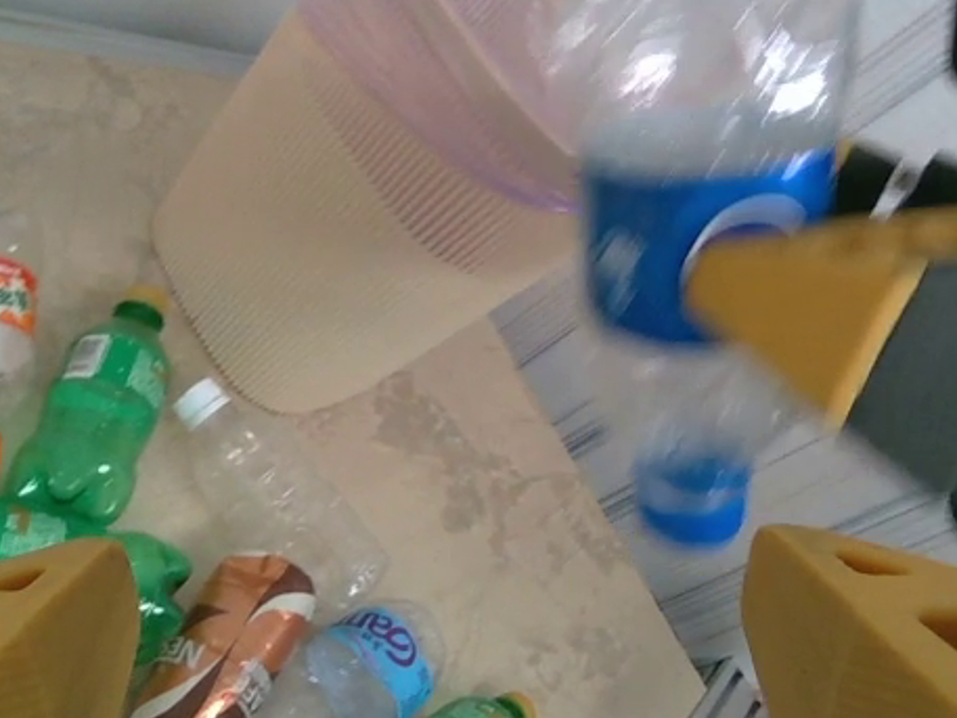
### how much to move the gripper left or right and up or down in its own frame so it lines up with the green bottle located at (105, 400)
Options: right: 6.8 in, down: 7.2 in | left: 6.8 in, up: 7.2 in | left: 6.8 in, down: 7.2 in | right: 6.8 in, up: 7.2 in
left: 6.8 in, down: 7.2 in

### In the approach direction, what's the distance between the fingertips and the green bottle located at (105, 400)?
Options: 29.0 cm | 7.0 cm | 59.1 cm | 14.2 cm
29.0 cm

